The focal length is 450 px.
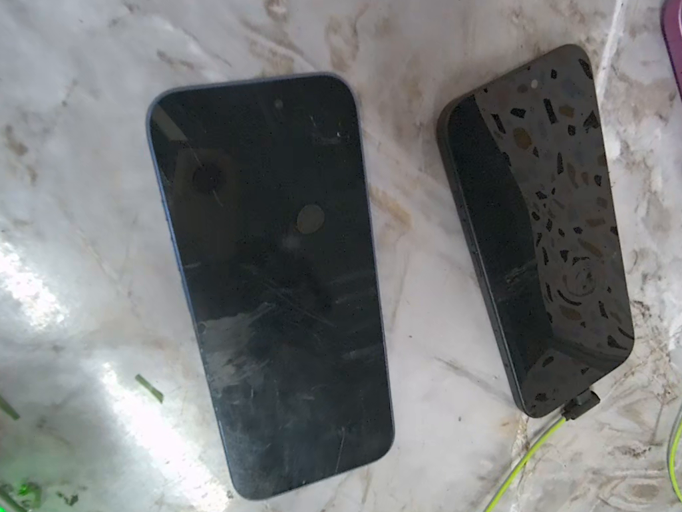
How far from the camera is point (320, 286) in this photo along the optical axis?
0.170 meters

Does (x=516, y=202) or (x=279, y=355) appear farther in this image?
(x=516, y=202)

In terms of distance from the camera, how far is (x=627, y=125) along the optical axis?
21.2cm

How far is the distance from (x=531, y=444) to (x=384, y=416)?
0.302ft

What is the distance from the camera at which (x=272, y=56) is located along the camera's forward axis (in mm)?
163

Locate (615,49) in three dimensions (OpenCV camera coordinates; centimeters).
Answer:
(12.0, -8.3, 20.4)

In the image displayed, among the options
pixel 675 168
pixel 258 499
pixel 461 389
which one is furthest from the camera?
pixel 675 168

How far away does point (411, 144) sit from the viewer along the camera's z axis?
18.2 centimetres

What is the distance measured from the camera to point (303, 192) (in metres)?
0.163

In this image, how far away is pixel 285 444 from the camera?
17.4 centimetres

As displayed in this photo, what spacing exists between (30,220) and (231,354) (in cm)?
7.5

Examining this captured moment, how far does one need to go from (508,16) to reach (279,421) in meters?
0.175

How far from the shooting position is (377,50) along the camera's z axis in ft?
0.569

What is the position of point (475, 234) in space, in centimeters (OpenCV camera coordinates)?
(5.6, -0.7, 18.7)

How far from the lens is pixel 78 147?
14.9 cm

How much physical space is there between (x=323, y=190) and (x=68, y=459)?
12.9 centimetres

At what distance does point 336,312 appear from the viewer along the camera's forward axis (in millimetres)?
173

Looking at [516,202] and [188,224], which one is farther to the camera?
[516,202]

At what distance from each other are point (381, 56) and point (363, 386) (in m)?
0.119

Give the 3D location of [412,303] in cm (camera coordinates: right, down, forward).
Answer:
(3.1, 2.0, 19.1)

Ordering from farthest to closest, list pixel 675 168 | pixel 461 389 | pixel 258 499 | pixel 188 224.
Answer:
pixel 675 168 > pixel 461 389 > pixel 258 499 > pixel 188 224
